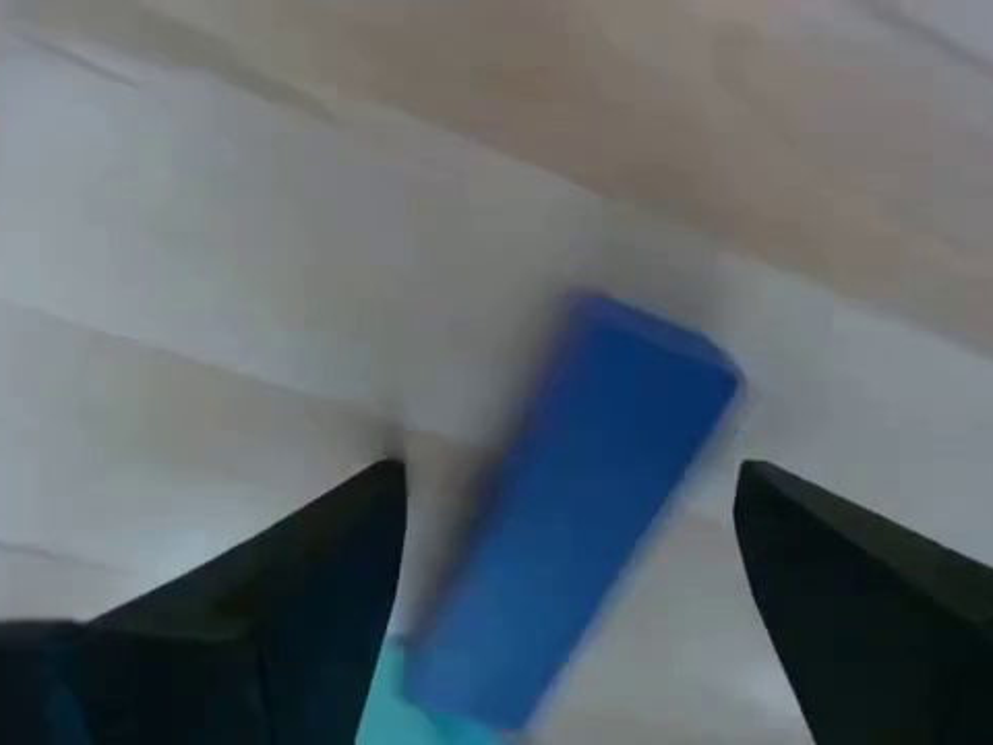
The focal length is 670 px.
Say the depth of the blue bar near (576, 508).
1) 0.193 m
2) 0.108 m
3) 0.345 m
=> 2) 0.108 m
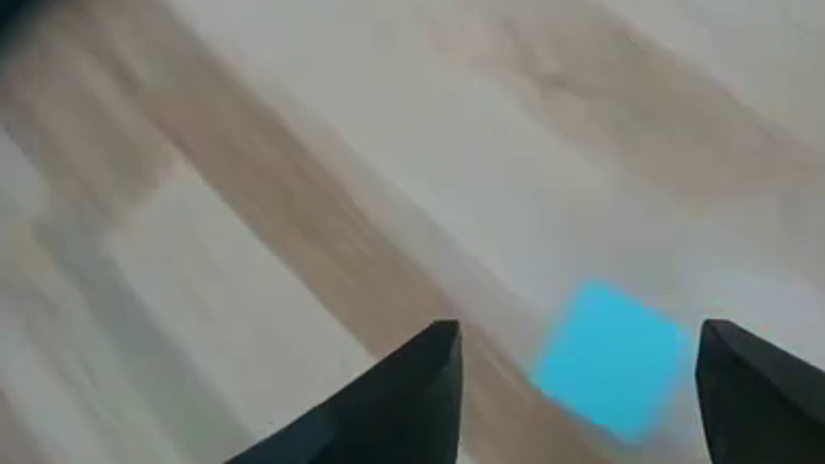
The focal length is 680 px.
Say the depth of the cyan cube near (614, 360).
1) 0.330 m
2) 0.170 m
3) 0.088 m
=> 2) 0.170 m
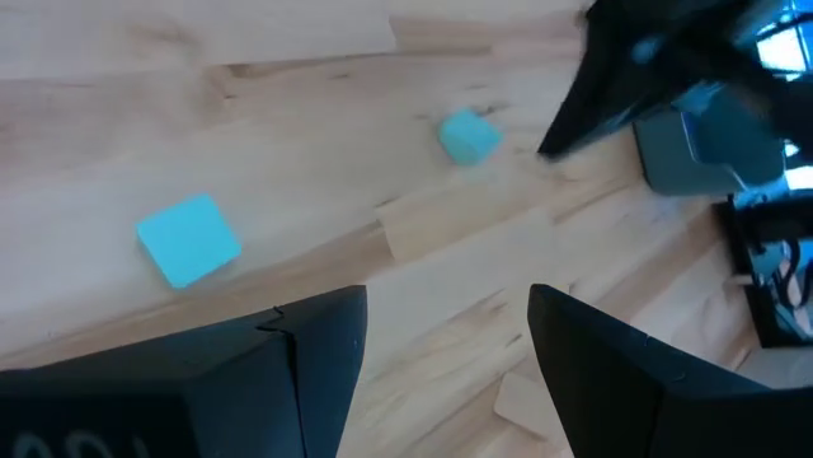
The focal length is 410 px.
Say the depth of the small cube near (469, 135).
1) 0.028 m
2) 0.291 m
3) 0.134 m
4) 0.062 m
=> 2) 0.291 m
